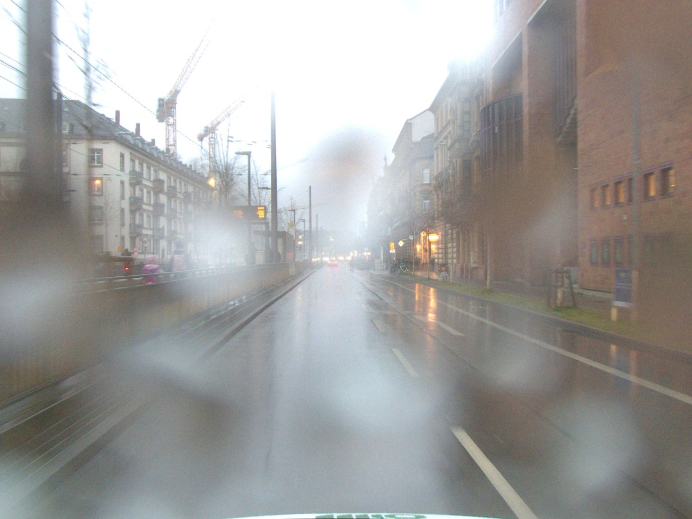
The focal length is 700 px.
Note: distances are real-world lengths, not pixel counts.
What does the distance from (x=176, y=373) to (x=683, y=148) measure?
17.0 meters

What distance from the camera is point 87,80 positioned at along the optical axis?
9368 millimetres

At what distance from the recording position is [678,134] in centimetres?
2033

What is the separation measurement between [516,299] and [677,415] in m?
19.2

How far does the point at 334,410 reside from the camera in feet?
24.0

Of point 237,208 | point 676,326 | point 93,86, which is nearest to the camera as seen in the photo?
point 93,86

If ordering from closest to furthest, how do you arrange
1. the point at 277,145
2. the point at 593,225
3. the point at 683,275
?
the point at 683,275 → the point at 593,225 → the point at 277,145

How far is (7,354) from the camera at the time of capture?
16.7 feet

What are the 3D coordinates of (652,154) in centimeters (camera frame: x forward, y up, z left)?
(2190, 312, -956)

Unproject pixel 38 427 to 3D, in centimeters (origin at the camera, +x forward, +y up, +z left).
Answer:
(528, -122, 234)

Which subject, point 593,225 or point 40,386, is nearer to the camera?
point 40,386

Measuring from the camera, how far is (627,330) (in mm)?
15368

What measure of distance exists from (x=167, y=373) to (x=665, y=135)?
58.9ft

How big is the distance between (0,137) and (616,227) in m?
72.9

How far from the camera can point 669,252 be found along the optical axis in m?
21.3

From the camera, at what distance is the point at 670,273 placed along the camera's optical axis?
68.5ft

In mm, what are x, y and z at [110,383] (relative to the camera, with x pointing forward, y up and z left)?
(7224, -1230, 2454)

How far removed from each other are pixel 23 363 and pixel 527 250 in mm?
33605

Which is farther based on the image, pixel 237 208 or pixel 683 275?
pixel 237 208

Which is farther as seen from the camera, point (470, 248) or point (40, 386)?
point (470, 248)

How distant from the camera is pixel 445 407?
7406mm

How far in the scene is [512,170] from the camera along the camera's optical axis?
4459cm

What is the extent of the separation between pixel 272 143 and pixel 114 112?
2744 centimetres
